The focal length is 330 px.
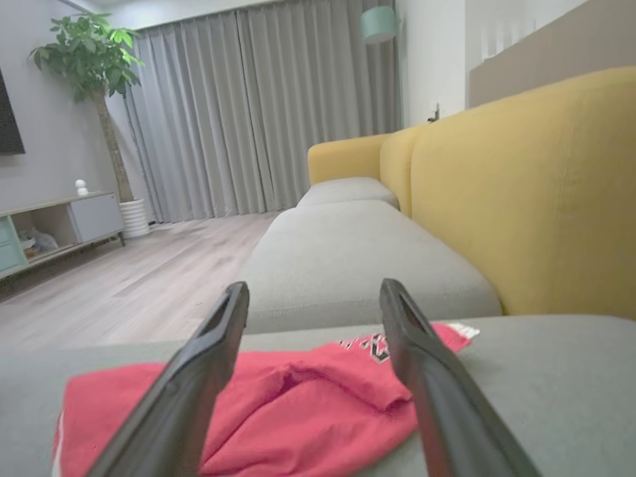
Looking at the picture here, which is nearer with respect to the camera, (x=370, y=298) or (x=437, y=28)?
(x=370, y=298)

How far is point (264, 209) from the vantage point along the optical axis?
3.821 metres

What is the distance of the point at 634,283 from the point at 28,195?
128.80 inches

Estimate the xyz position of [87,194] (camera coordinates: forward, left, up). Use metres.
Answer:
(2.555, 1.835, 0.352)

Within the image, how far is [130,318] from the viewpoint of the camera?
54.87 inches

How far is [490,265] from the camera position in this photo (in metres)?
0.676

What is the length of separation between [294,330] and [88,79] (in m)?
3.336

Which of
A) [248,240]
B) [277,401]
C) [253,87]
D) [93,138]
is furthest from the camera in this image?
[253,87]

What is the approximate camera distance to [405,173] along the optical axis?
5.356ft

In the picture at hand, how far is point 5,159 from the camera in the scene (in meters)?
2.232

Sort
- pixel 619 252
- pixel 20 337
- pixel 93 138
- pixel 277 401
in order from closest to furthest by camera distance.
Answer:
1. pixel 277 401
2. pixel 619 252
3. pixel 20 337
4. pixel 93 138

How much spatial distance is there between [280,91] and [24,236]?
2610 mm

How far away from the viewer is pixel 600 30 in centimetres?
77.6

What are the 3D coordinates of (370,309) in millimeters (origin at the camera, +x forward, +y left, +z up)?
(586, -95, -128)

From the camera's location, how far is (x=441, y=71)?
2.005 metres

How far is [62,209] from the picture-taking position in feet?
7.658

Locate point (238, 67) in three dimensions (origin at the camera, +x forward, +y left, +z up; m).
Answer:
(3.489, 0.829, 1.765)

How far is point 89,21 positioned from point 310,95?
2016 millimetres

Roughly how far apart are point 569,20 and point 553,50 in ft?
0.294

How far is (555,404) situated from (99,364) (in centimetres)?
50.4

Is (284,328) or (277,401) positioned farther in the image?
(284,328)

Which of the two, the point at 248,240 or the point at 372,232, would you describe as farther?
the point at 248,240

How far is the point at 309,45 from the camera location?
3.397 m
